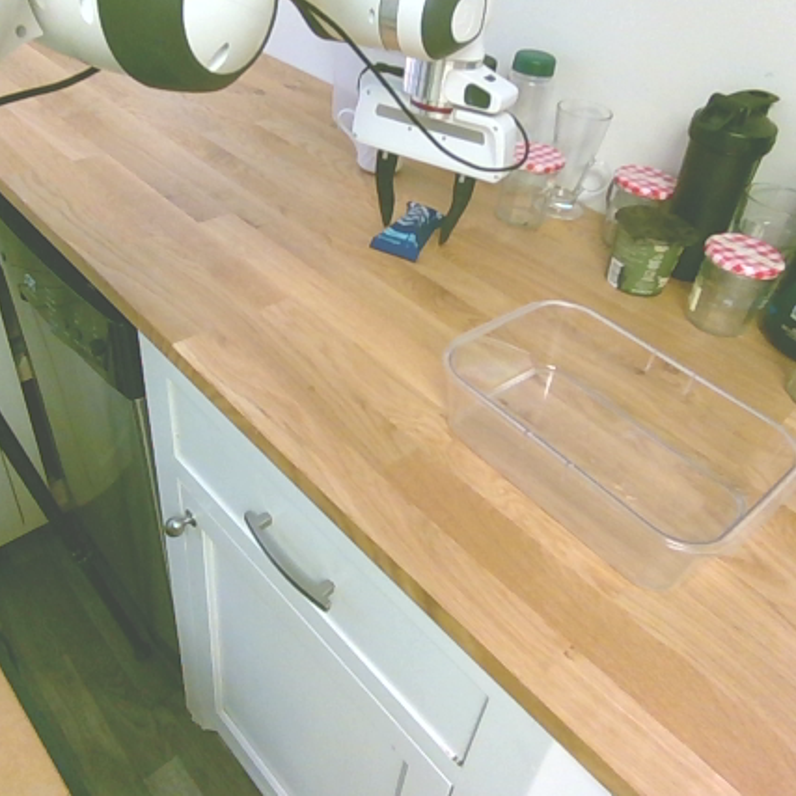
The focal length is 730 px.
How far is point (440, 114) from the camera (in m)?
0.818
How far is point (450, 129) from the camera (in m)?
0.831
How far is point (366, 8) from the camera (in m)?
0.694
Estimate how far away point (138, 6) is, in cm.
33.1
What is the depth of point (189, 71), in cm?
36.1
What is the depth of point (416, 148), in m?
0.859
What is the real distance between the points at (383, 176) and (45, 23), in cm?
56.5
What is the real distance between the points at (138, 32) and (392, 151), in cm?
56.6
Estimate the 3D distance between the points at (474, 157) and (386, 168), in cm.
12.2
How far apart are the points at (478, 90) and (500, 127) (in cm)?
4.7
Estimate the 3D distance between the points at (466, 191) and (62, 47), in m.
0.546
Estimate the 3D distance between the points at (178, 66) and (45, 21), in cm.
7.7
